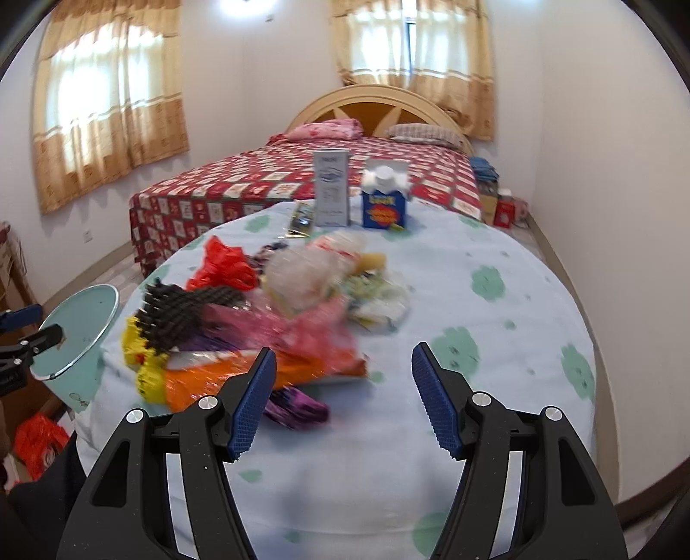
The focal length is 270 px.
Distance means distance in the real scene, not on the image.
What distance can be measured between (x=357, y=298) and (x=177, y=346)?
0.164 m

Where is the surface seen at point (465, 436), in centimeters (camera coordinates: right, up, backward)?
(3.5, -4.3, -6.0)

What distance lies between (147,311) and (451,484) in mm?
229

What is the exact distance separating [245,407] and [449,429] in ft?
0.211

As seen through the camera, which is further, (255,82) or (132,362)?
(255,82)

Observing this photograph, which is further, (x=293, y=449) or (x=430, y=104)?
(x=430, y=104)

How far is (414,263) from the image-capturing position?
1.104ft

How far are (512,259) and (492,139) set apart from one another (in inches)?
89.84

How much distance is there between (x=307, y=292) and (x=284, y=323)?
28 mm

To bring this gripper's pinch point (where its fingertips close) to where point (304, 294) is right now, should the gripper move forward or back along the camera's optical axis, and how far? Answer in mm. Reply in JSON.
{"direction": "forward", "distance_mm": 53}

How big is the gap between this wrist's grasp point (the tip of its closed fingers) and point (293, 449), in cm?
7.9

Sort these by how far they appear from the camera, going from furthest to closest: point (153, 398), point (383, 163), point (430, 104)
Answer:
point (430, 104), point (383, 163), point (153, 398)

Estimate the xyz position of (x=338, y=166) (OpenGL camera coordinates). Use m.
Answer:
(-0.004, 0.183, -0.391)

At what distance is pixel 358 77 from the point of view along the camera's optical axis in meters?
2.053

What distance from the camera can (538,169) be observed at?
1773mm

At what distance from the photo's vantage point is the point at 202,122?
6.930ft

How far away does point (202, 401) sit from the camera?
6.9 centimetres

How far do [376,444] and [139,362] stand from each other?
20.0 centimetres

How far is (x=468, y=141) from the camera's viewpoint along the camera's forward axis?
1.996 metres

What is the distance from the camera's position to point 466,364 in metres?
0.200

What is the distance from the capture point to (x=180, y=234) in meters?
1.014

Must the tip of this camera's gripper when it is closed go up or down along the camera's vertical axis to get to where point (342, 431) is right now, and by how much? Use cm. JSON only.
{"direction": "down", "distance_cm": 6.3}

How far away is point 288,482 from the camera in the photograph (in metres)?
0.124

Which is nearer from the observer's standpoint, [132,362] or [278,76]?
[132,362]

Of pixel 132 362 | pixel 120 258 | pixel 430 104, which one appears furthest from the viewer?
pixel 430 104

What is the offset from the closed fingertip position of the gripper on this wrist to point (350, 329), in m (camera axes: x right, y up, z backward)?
(0.008, -0.007, -0.118)

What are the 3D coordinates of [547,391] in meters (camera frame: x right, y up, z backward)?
(0.168, -0.089, -0.156)
